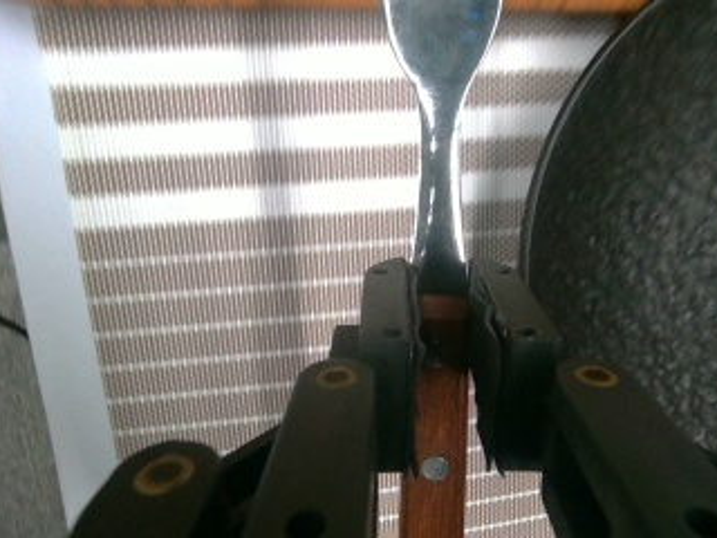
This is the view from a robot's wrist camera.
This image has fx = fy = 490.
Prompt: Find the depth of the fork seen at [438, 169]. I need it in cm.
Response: 9.1 cm

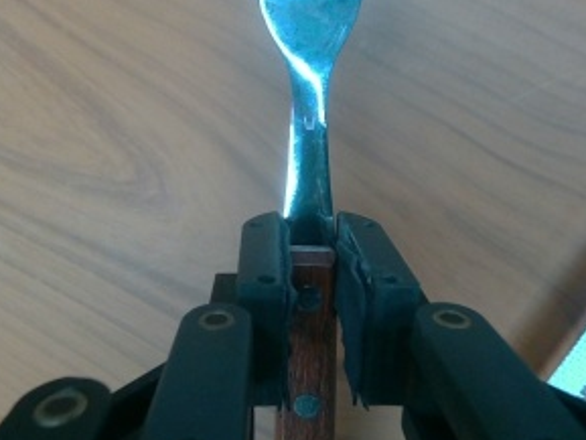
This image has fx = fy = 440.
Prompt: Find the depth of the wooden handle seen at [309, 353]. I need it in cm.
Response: 9.3 cm

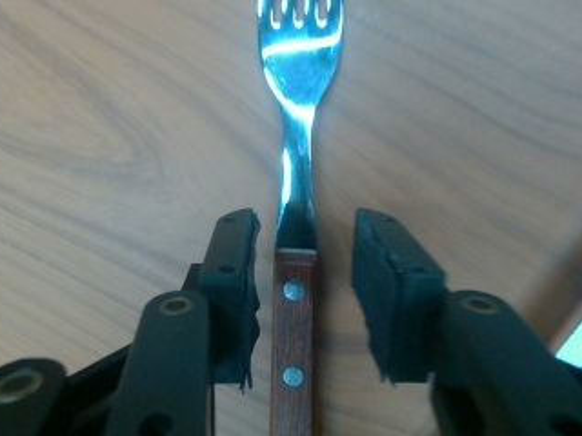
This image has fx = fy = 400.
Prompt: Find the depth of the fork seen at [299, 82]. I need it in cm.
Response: 11.5 cm

